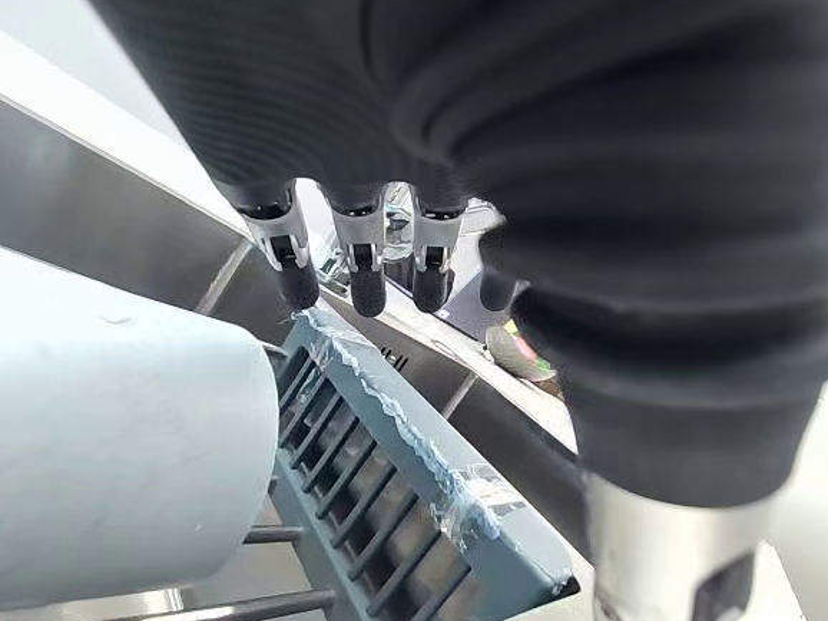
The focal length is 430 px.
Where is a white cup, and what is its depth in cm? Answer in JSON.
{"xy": [105, 432], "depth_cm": 9.0}
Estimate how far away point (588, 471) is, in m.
0.074
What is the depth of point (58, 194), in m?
0.253
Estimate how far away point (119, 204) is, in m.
0.276
